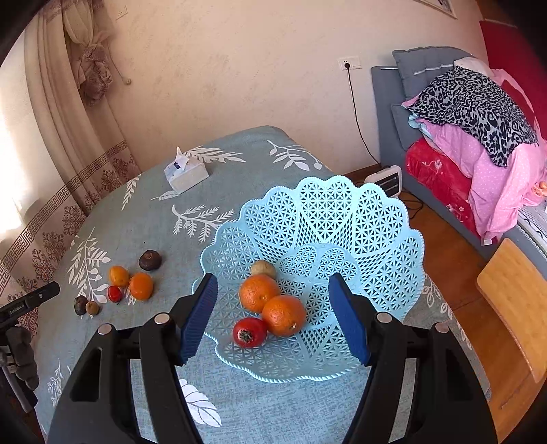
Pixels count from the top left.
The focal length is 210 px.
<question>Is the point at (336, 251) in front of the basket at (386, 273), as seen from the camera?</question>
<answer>no</answer>
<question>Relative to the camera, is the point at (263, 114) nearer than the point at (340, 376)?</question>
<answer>no</answer>
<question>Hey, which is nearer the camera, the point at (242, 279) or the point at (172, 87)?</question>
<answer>point at (242, 279)</answer>
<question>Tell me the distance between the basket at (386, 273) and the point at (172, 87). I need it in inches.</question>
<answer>52.6</answer>
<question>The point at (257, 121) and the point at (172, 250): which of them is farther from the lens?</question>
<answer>point at (257, 121)</answer>
